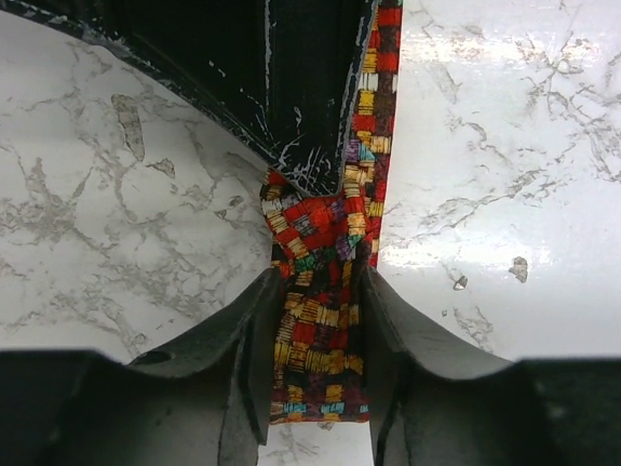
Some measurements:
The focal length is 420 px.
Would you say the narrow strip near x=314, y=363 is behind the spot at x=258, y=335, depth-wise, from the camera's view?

yes

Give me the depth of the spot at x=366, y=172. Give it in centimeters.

15.7cm

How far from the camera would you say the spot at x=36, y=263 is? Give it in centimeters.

17.9cm

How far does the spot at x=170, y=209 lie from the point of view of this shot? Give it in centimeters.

17.3cm

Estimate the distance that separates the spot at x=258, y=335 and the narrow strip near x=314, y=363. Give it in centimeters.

5.7cm

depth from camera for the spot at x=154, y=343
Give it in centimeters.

18.3cm

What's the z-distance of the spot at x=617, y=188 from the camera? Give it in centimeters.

16.5cm

